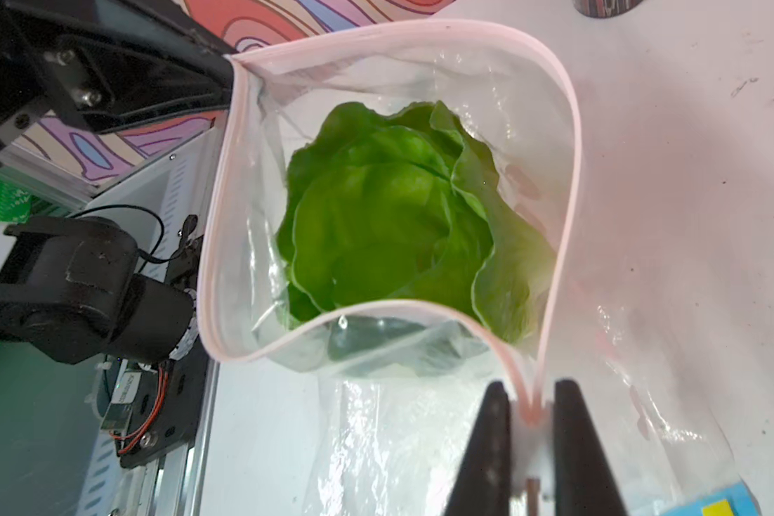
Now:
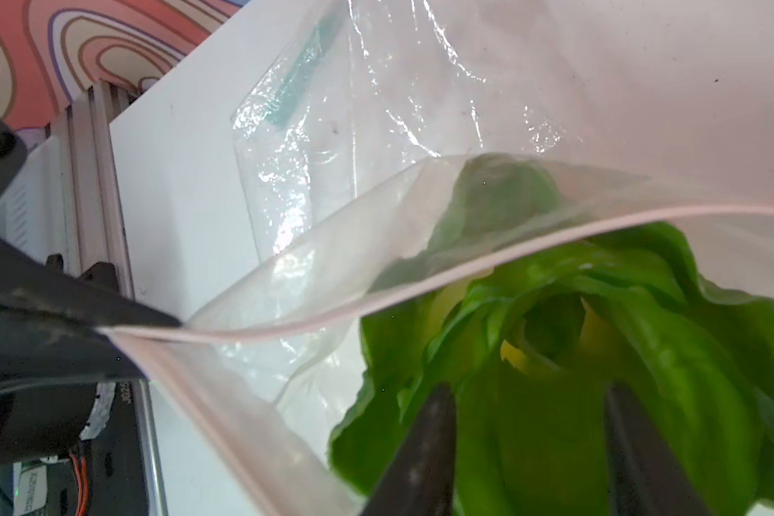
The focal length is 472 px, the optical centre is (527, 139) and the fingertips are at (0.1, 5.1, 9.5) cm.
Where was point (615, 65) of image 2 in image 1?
[640, 152]
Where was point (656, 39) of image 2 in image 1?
[679, 136]
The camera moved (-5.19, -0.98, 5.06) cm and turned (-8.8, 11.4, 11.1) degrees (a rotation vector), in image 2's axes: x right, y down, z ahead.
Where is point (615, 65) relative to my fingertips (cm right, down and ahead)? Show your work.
Match in image 1: (640, 152)
Lens distortion: small
Corrected for the turn = (640, 152) rotated by (8.8, -11.4, -11.1) degrees = (538, 67)
Parallax in x = 538 - 615 = -77 px
Pixels from centre = 538 - 527 = 11 px
Depth = (focal length * move right - pixels from centre * move ahead) / parallax = (472 * (-5.19) - 11 * 5.06) / (-77) = (-2449.68 - 55.66) / (-77) = -2505.34 / (-77) = 32.5 cm
Right of the camera: about 6.1 cm
Down from the camera: about -4.8 cm
From the fingertips = (right, down, depth) - fingertips = (6.1, -4.8, 32.5) - (0.1, 5.1, 9.5) = (6.0, -9.9, 23.0) cm
Would the fingertips close on that exact spot? no
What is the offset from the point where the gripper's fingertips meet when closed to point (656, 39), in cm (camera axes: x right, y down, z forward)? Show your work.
Match in image 1: (679, 136)
Lens distortion: small
Corrected for the turn = (679, 136) rotated by (8.8, -11.4, -11.1) degrees = (572, 45)
Parallax in x = 572 - 656 = -84 px
Pixels from centre = 572 - 527 = 45 px
Depth = (focal length * move right - pixels from centre * move ahead) / parallax = (472 * (-5.19) - 45 * 5.06) / (-84) = (-2449.68 - 227.7) / (-84) = -2677.38 / (-84) = 31.9 cm
Right of the camera: about 8.7 cm
Down from the camera: about -6.3 cm
From the fingertips = (right, down, depth) - fingertips = (8.7, -6.3, 31.9) - (0.1, 5.1, 9.5) = (8.6, -11.4, 22.4) cm
Would the fingertips close on that exact spot? no
